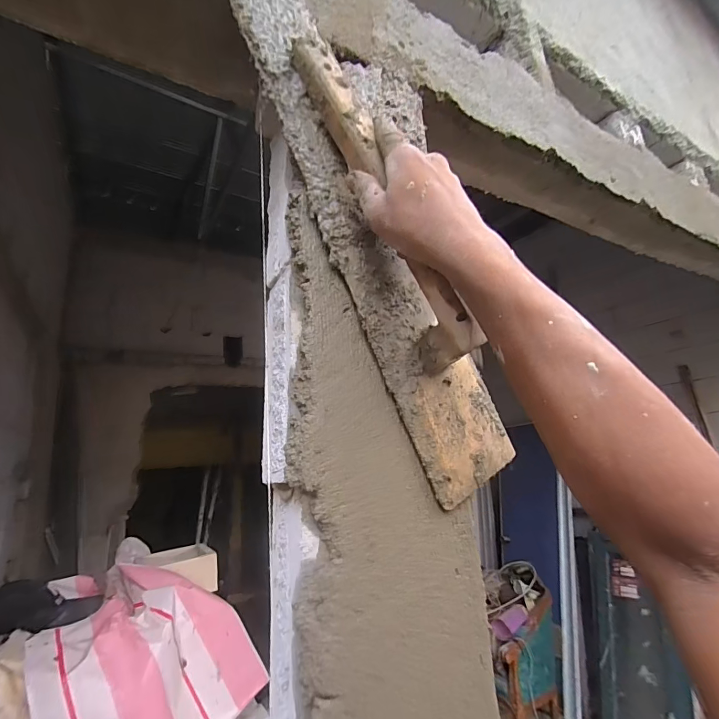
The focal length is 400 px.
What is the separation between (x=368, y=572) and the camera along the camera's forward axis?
31.0 centimetres

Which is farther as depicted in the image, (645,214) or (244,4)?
(645,214)

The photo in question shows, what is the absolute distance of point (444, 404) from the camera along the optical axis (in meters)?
0.376

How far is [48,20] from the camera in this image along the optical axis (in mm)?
391

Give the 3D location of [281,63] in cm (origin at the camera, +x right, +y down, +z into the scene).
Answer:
(-7.4, -27.9, 37.4)

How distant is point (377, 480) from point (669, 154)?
4.216ft

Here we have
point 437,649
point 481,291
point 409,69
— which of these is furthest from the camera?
point 409,69

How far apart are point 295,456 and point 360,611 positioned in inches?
4.93

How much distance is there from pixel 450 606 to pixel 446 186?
0.345 metres

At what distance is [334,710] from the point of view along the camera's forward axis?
0.271m

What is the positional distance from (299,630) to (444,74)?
658 mm

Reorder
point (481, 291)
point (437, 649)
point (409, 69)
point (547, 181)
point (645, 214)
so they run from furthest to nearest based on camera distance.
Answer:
1. point (645, 214)
2. point (547, 181)
3. point (409, 69)
4. point (437, 649)
5. point (481, 291)

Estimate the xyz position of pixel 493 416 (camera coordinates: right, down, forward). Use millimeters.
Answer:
(137, 59, 406)

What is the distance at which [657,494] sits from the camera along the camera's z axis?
0.220 meters

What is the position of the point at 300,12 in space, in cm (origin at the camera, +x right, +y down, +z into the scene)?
(-6.1, -35.9, 41.0)

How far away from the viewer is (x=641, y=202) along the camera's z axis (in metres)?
0.823

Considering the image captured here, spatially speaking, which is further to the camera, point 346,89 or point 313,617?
point 346,89

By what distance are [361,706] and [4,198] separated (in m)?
1.784

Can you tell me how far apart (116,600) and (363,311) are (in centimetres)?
111.9

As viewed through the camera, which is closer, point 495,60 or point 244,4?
point 244,4

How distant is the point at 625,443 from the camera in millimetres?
231

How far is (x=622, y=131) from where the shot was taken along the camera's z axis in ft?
3.030

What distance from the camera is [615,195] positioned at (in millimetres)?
768
